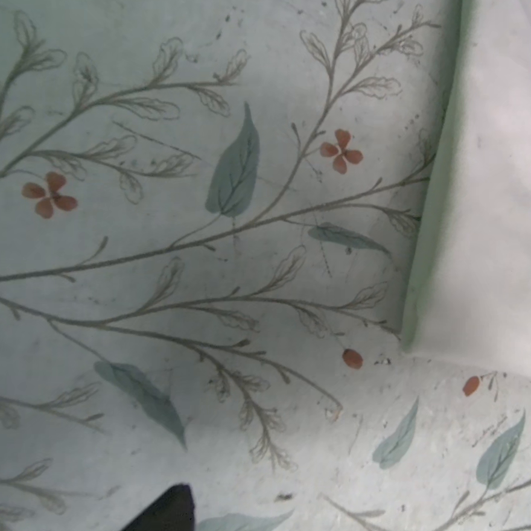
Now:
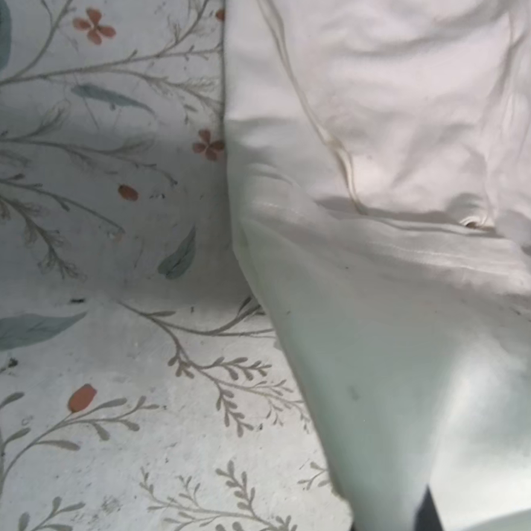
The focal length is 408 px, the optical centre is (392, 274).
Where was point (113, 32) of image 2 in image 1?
[359, 158]
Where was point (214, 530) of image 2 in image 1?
out of view
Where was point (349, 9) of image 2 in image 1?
out of view
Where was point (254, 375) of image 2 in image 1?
out of view
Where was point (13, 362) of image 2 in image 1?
out of view
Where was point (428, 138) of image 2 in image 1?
out of view
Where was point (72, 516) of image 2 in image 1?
out of view
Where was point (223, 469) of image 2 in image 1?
out of view
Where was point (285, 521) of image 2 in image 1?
out of view
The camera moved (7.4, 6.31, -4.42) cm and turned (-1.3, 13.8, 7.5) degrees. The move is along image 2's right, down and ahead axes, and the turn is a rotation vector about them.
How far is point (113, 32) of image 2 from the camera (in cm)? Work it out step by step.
In image 1: (359, 158)
Lens distortion: small, but non-square pixels can throw off triangulation
Estimated depth: about 18.2 cm
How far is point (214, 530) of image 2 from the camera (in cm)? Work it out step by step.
In image 1: out of view, so can't triangulate
Estimated depth: about 19.5 cm
